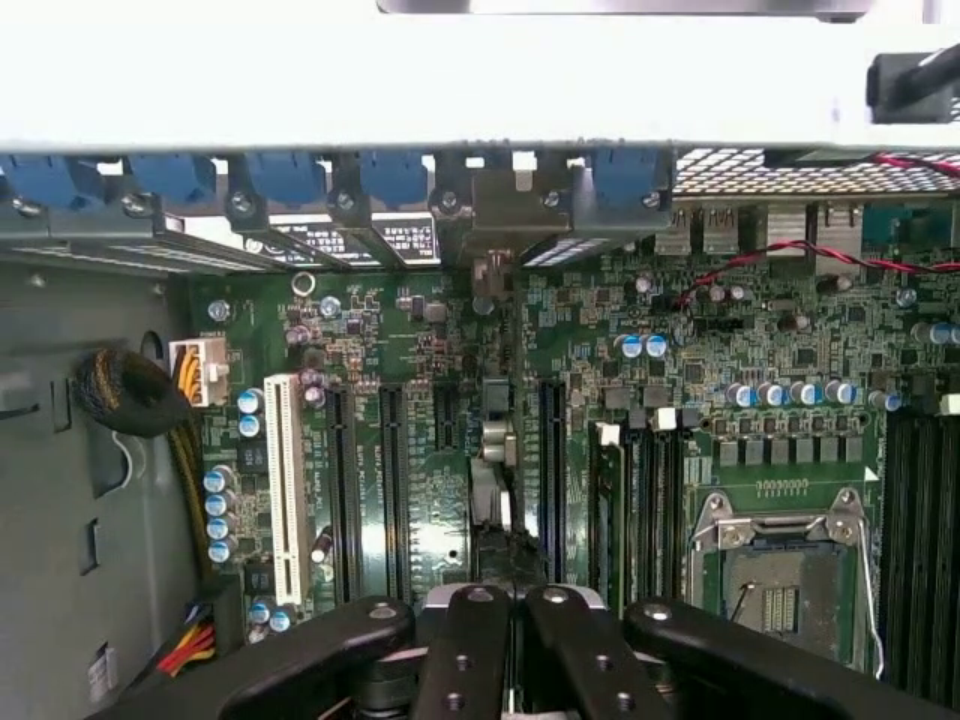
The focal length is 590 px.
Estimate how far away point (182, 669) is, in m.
0.20
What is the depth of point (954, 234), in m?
0.21
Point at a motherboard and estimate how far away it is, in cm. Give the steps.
Position in the image: (681, 434)
Endpoints: (205, 427), (885, 460)
Size in pixels = √((885 − 205)² + (460 − 427)²) = 681 px
Physical size ≈ 27.5 cm
Depth = focal length × physical size / size in pixels = 590 × 27.5 / 681 = 23.8 cm
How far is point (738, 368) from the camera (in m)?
0.23
